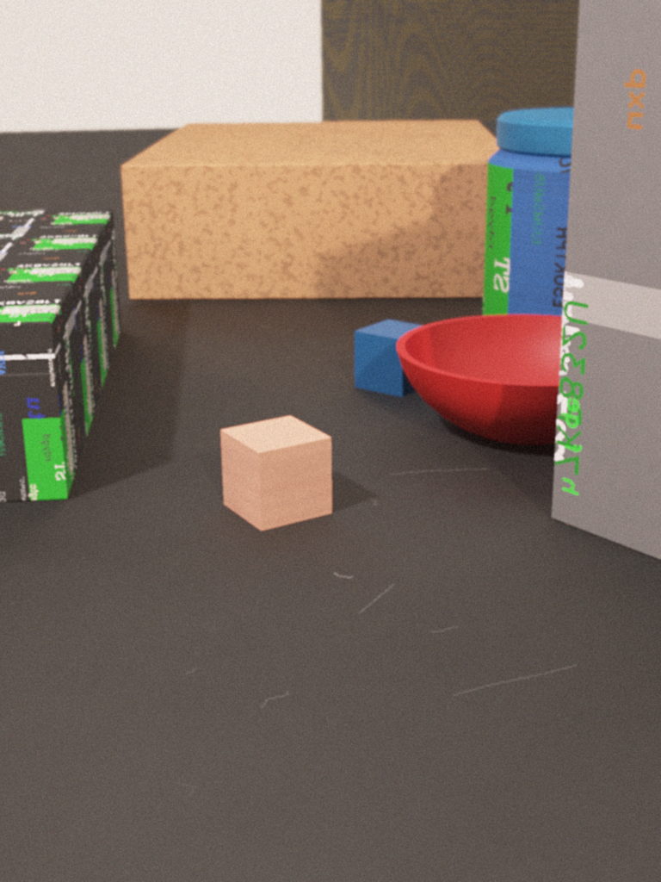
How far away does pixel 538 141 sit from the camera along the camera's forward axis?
50.9 cm

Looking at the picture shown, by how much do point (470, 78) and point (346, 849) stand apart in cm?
510.5

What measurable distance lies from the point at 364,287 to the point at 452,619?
1.196ft

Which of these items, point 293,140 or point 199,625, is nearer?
point 199,625

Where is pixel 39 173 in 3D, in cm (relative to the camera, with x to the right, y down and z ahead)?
(-28.4, -26.1, 118.4)

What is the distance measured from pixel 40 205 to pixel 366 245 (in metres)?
0.437

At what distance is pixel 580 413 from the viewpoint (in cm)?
35.4

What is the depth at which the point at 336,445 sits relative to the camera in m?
0.438

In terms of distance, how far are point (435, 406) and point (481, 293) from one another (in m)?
0.235

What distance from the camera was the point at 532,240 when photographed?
0.519m

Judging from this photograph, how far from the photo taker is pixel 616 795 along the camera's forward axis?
242 mm

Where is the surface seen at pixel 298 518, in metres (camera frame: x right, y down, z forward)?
(-0.010, 0.024, 0.373)

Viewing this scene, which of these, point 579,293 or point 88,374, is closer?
point 579,293

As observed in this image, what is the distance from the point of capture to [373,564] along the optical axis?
344 mm

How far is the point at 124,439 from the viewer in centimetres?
44.6

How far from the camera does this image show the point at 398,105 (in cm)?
544.2

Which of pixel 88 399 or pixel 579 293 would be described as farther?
pixel 88 399
